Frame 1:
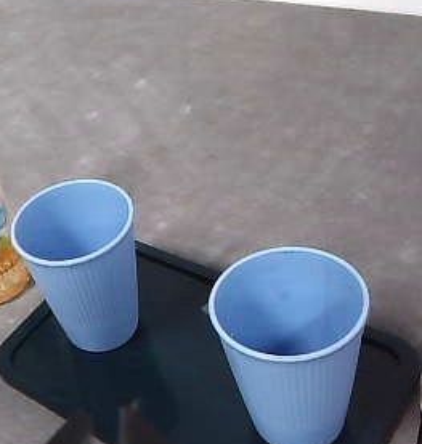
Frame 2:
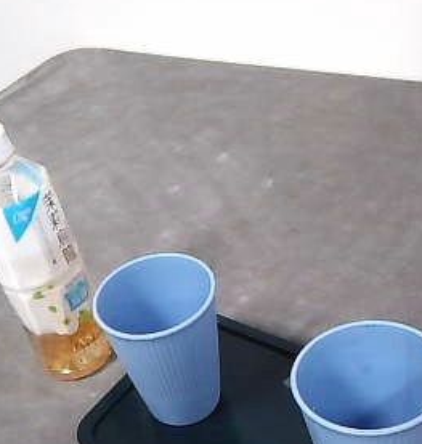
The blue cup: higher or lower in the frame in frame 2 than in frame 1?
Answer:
lower
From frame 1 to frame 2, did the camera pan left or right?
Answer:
left
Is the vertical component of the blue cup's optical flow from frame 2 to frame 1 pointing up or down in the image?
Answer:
up
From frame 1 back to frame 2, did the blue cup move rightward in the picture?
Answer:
yes
